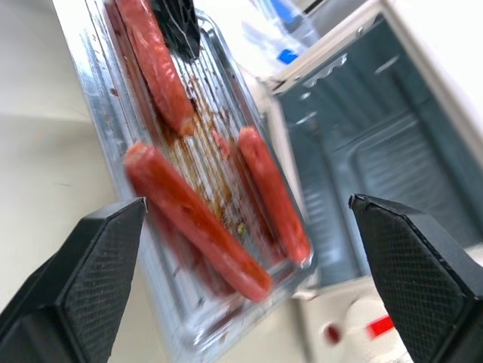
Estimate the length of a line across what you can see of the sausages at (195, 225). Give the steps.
True span ≈ 10.6 cm
Endpoints: (128, 150), (261, 300)
Apparent span = √((261 − 128)² + (300 − 150)²) = 200 px
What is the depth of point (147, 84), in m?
0.178
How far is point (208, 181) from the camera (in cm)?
19.3
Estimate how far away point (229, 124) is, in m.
0.231
